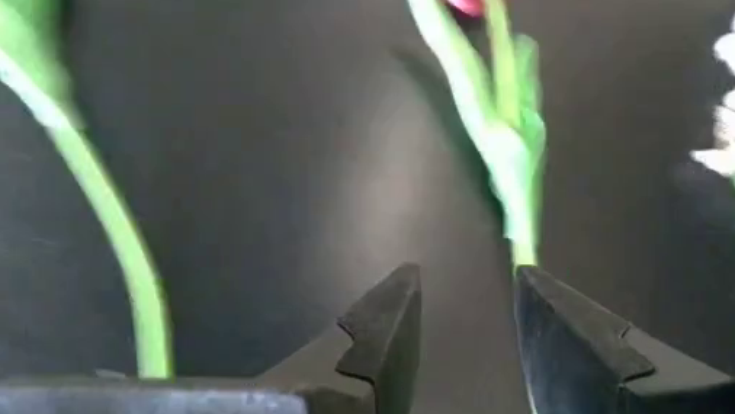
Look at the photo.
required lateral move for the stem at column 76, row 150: left
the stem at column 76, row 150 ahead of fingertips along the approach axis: 3.1 inches
